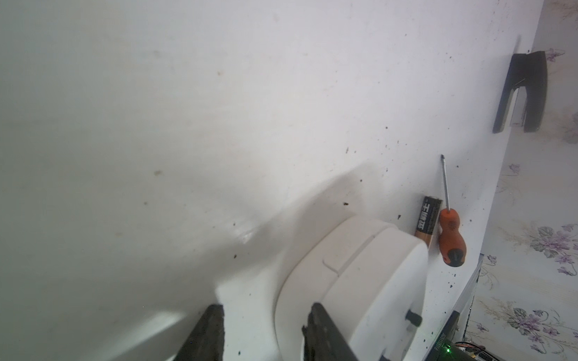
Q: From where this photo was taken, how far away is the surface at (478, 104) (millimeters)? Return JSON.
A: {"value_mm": 310}
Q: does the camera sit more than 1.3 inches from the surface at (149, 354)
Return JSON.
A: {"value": true}
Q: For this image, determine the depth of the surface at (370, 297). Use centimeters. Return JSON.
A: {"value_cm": 10.2}
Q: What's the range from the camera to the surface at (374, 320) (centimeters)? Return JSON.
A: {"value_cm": 10.6}
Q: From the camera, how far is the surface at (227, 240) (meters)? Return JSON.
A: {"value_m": 0.090}
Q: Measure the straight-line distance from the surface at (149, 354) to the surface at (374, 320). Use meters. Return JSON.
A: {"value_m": 0.090}
